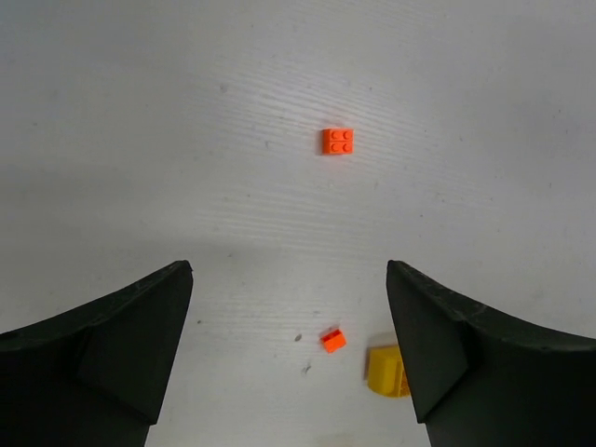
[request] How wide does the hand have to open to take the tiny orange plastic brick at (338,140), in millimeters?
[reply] 18 millimeters
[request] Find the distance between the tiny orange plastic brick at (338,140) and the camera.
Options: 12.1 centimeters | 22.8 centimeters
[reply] 22.8 centimeters
